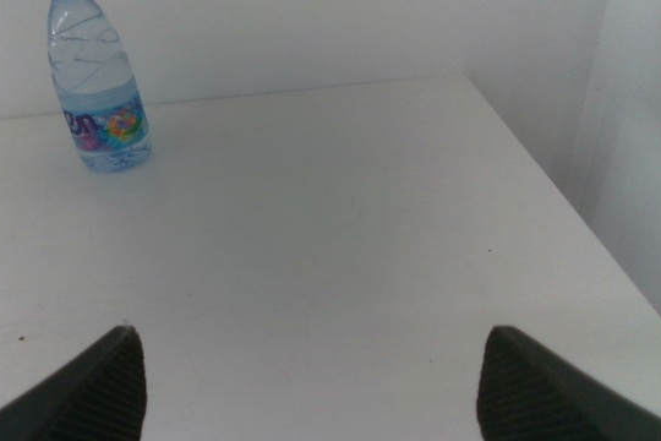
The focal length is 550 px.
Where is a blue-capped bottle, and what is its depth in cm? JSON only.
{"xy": [93, 77], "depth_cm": 45.0}
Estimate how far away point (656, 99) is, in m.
0.510
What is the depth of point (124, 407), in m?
0.106
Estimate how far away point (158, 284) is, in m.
0.364
